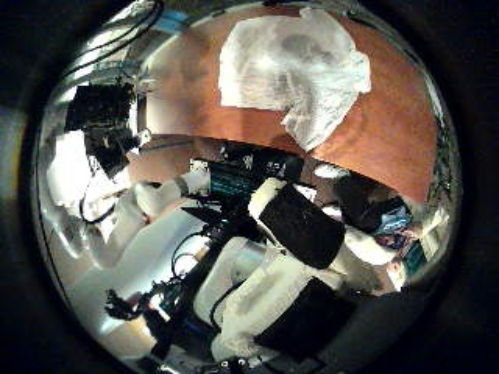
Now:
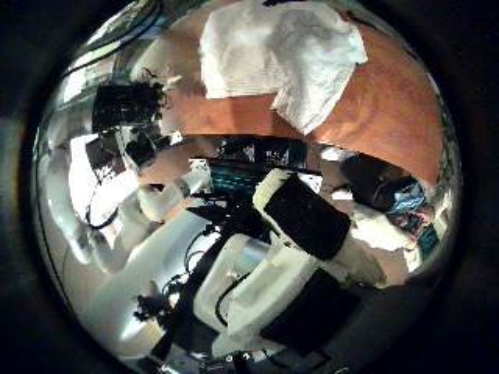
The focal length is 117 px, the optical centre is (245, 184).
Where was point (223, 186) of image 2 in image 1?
[220, 190]
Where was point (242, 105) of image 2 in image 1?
[253, 117]
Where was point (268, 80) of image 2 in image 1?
[281, 97]
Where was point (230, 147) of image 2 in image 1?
[232, 153]
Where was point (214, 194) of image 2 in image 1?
[209, 197]
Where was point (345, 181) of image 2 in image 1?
[335, 198]
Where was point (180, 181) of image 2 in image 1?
[180, 180]
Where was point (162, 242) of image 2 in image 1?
[151, 240]
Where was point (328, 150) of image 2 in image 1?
[322, 167]
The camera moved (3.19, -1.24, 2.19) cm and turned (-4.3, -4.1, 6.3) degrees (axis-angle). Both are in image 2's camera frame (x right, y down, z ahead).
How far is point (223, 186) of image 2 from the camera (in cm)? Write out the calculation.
In image 1: (220, 190)
Lens distortion: small
Without the rotation = (220, 190) rotated by (4.3, 4.1, -6.3) degrees = (229, 183)
Disparity in x = 229 - 223 = 6 px, too small to triangulate
Depth by eye ≈ 55.5 cm
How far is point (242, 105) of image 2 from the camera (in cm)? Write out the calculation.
In image 1: (253, 117)
Lens distortion: too large to triangulate
Depth by eye ≈ 28.8 cm
